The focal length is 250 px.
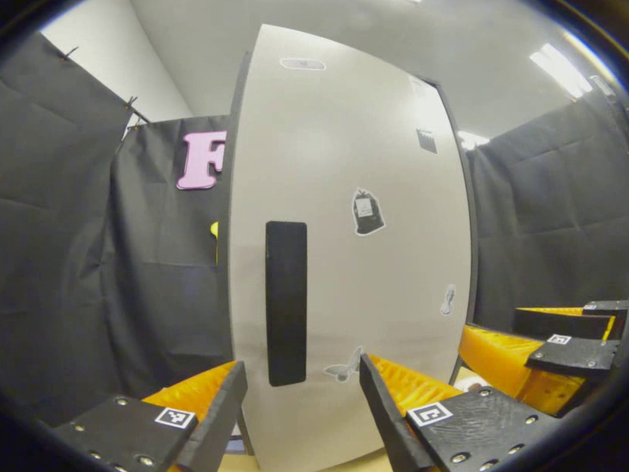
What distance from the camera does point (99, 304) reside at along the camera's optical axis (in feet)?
2.197

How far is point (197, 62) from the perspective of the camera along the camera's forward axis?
4.962 ft

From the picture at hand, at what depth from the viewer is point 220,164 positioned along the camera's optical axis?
0.967 meters

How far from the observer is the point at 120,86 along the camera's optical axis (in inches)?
42.37

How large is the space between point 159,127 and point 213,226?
68.9cm

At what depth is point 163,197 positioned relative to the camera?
888 millimetres

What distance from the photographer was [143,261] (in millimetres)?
806

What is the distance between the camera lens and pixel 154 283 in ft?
2.627

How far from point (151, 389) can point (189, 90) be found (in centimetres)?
290.7

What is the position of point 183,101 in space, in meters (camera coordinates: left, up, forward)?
(1.464, 1.752, 2.114)

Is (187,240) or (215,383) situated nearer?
(215,383)

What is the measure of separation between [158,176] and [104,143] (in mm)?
370

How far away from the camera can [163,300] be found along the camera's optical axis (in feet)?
2.615

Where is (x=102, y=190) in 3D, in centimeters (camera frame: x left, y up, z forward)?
(92.3, 22.4, 75.9)

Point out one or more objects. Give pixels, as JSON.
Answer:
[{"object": "dark vertical handle", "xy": [286, 302]}]

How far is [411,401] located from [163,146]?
4.171ft

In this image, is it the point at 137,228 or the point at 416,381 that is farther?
the point at 137,228

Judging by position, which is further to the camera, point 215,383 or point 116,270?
point 116,270
